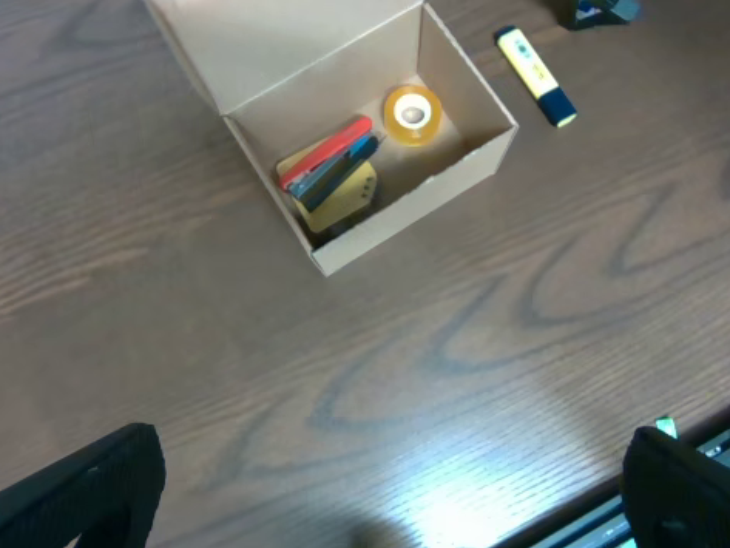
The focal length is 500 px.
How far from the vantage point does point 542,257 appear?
466 mm

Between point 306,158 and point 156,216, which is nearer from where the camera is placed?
point 306,158

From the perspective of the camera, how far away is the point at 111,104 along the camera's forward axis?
1.702ft

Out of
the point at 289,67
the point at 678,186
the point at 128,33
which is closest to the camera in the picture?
the point at 289,67

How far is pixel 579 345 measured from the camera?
449 mm

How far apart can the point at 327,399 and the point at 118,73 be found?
1.295 feet

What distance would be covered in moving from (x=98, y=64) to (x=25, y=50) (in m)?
0.081

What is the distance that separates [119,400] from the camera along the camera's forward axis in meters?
0.463

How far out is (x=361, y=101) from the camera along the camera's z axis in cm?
49.2

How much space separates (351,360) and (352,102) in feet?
0.806

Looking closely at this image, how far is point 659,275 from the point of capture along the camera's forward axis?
0.456 metres

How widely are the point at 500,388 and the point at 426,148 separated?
0.237m

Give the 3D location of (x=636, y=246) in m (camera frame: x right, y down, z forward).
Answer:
(0.258, -0.026, 0.462)

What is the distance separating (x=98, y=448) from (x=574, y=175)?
1.584ft

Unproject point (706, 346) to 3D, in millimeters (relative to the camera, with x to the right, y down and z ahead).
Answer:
(312, 66, 442)

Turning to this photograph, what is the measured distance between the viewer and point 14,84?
0.529m

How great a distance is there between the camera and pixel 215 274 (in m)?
0.480

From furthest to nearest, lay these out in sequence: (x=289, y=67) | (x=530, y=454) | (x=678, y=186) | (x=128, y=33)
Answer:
(x=128, y=33) → (x=678, y=186) → (x=530, y=454) → (x=289, y=67)

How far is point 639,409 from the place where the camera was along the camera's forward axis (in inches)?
17.14

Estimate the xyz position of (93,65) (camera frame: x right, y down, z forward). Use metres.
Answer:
(-0.281, -0.216, 0.528)

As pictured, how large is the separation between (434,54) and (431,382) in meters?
0.292

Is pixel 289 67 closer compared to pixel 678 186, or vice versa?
pixel 289 67

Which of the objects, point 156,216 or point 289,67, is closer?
point 289,67
